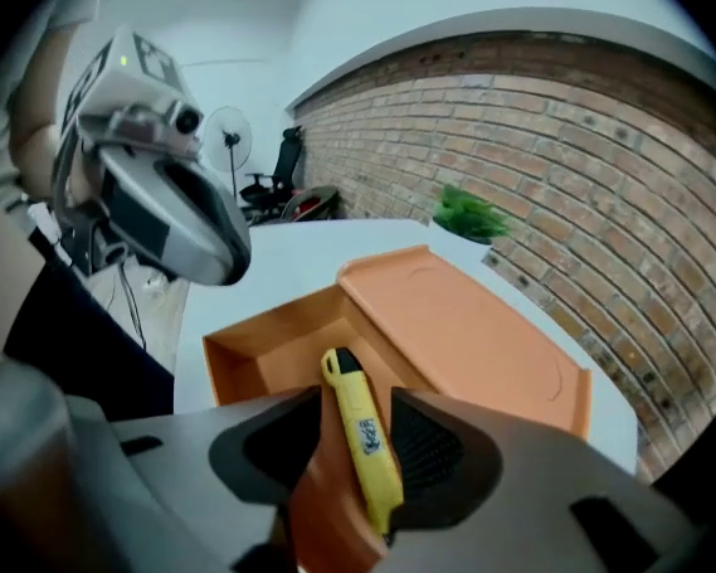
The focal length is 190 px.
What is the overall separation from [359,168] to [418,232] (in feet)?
2.538

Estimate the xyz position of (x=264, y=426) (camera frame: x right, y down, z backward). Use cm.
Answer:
(-3.4, 5.0, -5.4)

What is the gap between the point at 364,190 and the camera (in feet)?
3.422

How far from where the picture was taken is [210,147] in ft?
4.988

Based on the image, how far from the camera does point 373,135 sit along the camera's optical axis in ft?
2.827

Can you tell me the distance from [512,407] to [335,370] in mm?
141

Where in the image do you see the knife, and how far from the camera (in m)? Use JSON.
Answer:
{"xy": [366, 438], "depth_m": 0.115}

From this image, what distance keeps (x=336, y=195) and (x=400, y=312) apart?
1.317 metres

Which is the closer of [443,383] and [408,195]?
[443,383]

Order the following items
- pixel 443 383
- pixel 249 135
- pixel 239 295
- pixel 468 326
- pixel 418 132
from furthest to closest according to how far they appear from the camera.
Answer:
pixel 249 135, pixel 418 132, pixel 239 295, pixel 468 326, pixel 443 383

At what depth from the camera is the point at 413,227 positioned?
545mm

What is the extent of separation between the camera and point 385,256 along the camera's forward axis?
7.83 inches

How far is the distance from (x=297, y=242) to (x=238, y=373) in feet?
0.912

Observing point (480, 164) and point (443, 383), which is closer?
point (443, 383)

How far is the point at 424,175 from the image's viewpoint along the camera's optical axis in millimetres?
670

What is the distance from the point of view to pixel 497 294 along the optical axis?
1.105ft

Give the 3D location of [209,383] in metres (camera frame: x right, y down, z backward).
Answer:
(-0.142, 0.091, -0.140)

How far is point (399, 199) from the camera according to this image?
81.9 cm
